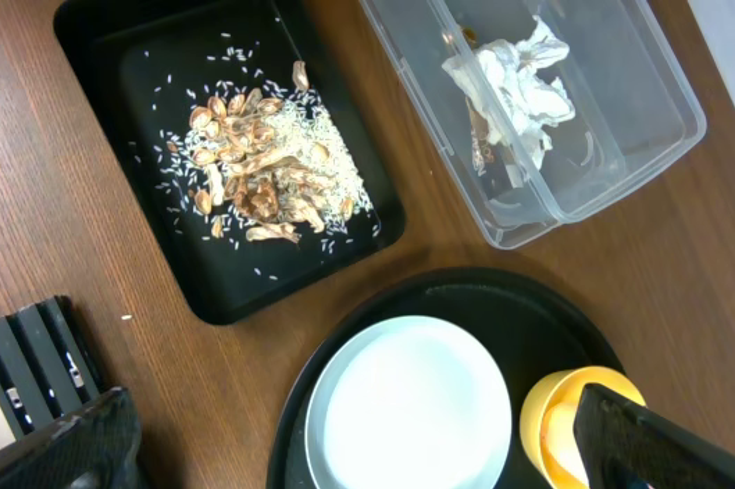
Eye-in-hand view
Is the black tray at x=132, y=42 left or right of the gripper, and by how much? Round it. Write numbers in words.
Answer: seven inches left
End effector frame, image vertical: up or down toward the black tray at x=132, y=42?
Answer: up
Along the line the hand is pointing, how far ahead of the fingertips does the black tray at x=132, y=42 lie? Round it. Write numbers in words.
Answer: thirteen inches
